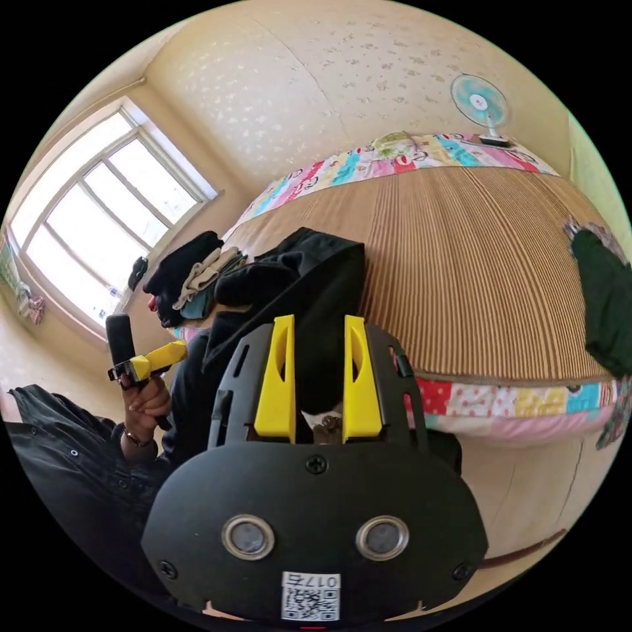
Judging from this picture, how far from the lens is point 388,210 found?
0.47 meters

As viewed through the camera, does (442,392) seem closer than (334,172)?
Yes

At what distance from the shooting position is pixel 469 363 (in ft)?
0.67

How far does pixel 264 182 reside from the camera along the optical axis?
152.4cm

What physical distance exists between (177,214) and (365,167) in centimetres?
179.6

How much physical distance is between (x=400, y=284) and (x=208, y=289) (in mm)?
634

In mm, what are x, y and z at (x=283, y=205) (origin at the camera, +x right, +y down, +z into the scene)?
(-173, -663, 921)

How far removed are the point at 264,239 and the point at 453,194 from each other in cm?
74.1

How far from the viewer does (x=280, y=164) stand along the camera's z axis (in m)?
1.31

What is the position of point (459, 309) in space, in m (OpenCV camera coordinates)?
(0.240, -0.020, 0.248)

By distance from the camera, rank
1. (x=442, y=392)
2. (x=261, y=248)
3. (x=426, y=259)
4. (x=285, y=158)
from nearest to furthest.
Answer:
(x=442, y=392), (x=426, y=259), (x=261, y=248), (x=285, y=158)

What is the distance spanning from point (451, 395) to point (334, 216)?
2.020ft

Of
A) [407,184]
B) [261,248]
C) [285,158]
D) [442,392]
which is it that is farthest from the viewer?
[285,158]

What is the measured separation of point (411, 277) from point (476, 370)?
20.7 centimetres

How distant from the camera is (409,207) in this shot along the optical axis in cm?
43.6

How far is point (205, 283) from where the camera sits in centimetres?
60.9

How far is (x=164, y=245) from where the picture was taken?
1238 mm

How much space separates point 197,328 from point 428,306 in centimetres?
74.2

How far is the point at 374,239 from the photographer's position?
16.83 inches

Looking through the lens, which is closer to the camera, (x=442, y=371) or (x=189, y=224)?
(x=442, y=371)

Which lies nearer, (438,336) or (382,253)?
(438,336)

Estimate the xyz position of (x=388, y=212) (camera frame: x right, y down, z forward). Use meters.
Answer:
(0.220, -0.320, 0.463)

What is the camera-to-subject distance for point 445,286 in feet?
0.92
